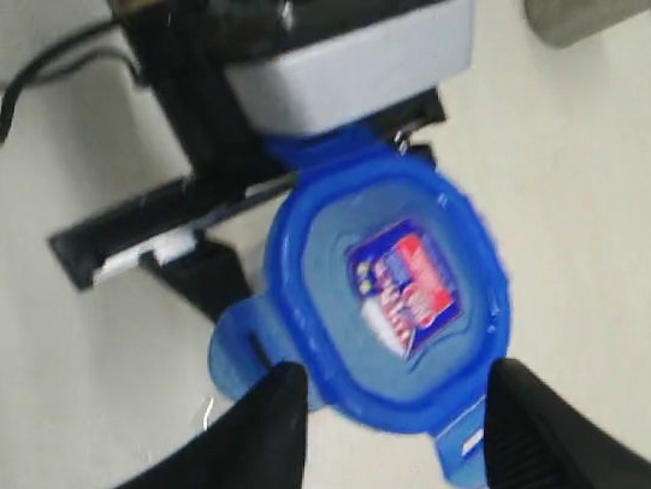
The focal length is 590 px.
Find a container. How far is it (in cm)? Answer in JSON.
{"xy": [384, 298], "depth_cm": 17.6}
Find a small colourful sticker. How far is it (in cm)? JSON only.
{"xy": [400, 274], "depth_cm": 18.0}
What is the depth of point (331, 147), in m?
0.184
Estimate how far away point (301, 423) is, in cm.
10.8
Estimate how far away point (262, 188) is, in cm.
23.3
